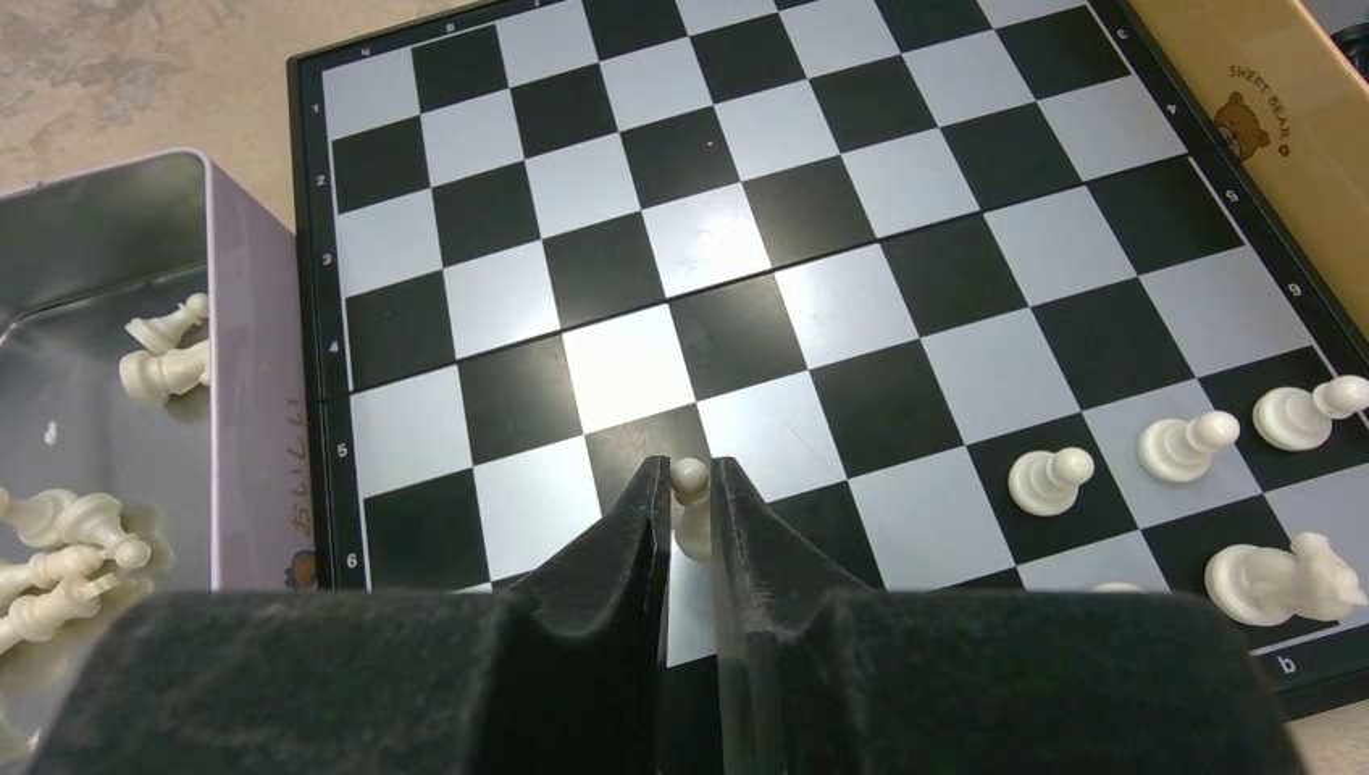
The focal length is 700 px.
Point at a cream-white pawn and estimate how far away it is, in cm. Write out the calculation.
Location: (1176, 448)
Opposite edges: (1139, 456), (1234, 441)
Size in the image = sqrt((1234 - 1139)^2 + (456 - 441)^2) = 96 px
True size: about 2.1 cm
Depth = focal length * true size / size in the image = 700 * 2.1 / 96 = 15.3 cm
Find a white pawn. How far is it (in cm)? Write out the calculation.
Location: (1295, 412)
Opposite edges: (1309, 393), (1318, 444)
Size in the image = sqrt((1318 - 1309)^2 + (444 - 393)^2) = 52 px
True size: about 1.2 cm
Depth = focal length * true size / size in the image = 700 * 1.2 / 52 = 16.2 cm
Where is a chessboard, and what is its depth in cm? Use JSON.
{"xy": [858, 242], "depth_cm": 20.2}
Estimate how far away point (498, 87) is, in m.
0.236
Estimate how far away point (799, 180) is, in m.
0.211
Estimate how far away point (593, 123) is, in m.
0.226
